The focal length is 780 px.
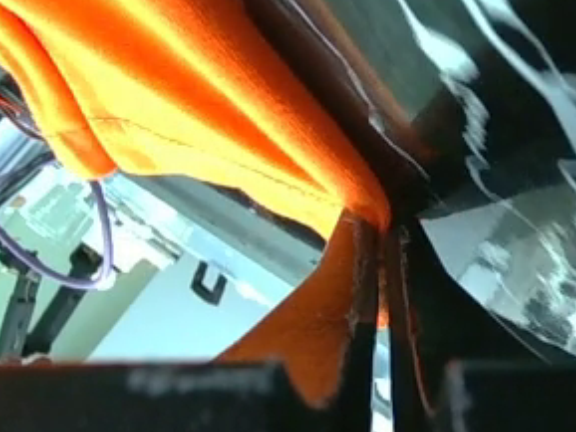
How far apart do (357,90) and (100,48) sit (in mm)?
42

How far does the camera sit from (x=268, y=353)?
0.08 metres

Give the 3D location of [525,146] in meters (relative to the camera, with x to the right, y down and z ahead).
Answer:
(0.027, -0.008, 0.086)

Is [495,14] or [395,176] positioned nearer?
[495,14]

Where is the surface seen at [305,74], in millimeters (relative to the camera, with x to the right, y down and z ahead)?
(3, -21, 113)

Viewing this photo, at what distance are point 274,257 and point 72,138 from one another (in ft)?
0.49

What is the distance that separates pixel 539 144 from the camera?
3.27 inches

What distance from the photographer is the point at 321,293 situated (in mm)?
101

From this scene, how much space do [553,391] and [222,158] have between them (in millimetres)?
134

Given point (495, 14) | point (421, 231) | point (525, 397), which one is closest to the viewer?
point (525, 397)

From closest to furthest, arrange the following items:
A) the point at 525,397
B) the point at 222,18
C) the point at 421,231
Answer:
the point at 525,397
the point at 222,18
the point at 421,231

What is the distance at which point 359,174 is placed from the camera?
0.12 metres

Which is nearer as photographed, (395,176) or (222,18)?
(222,18)

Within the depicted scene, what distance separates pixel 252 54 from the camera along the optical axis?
10.6 centimetres

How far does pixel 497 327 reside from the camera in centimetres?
8.8

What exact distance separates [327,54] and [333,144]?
0.02 metres

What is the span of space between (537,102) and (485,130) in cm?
1.4

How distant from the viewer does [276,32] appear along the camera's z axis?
10.6 centimetres

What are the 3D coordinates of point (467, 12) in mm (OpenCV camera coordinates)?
(16, -19, 69)

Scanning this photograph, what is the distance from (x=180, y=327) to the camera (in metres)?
2.33

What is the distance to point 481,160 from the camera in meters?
0.10

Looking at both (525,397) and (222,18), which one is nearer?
(525,397)
